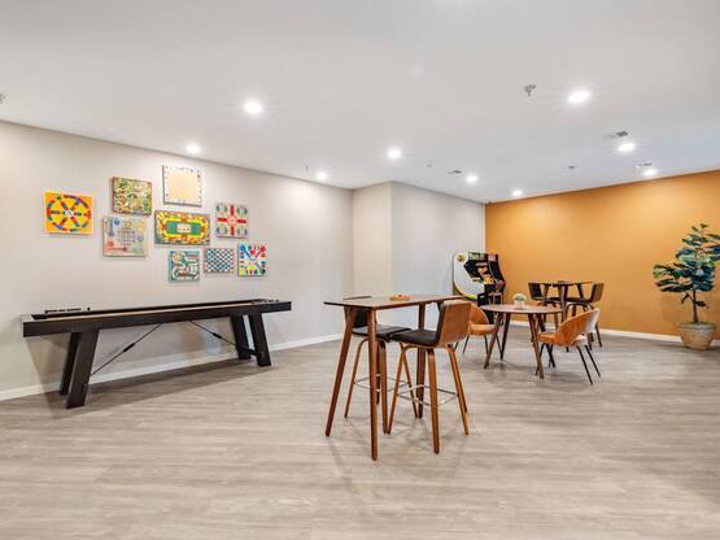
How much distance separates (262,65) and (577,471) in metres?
3.45

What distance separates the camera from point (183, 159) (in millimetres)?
4884

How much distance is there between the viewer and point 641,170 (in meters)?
6.25

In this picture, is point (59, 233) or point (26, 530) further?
point (59, 233)

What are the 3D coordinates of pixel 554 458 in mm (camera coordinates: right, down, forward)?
(1229, 1200, 2484)

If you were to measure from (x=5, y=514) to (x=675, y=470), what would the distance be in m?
3.71

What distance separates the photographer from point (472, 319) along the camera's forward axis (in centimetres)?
508

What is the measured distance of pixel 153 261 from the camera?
15.0 ft

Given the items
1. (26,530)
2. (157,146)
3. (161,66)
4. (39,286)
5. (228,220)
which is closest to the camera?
(26,530)

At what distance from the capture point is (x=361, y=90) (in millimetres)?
3275

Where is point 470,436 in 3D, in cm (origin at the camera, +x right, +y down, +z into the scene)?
(79, 121, 279)

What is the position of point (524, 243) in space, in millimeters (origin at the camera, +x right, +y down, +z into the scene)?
(3499, -572, 8324)

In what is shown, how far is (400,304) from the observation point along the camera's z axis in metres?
2.66

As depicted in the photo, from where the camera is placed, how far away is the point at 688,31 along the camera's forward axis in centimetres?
265

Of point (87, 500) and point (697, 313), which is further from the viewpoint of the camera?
point (697, 313)

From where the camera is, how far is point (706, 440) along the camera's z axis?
2.79 meters

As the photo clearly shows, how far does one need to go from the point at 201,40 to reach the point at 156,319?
8.56ft

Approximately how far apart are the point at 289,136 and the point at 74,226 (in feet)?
8.45

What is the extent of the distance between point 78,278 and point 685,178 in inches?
352

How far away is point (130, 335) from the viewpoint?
435 centimetres

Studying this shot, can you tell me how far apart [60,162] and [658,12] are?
17.4 feet

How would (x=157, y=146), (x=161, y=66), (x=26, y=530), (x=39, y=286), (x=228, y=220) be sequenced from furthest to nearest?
(x=228, y=220) > (x=157, y=146) > (x=39, y=286) > (x=161, y=66) > (x=26, y=530)

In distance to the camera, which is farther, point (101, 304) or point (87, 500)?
point (101, 304)
